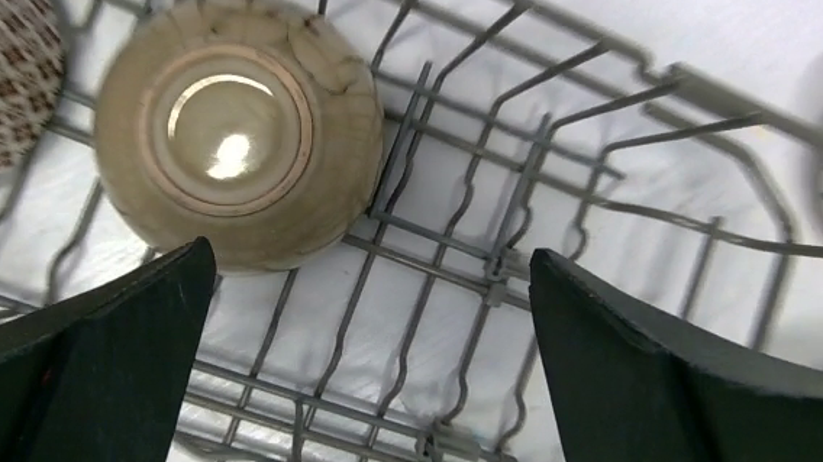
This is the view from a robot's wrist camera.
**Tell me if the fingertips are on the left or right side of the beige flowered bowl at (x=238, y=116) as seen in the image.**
right

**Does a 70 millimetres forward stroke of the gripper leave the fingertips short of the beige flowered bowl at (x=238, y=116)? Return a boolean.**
false

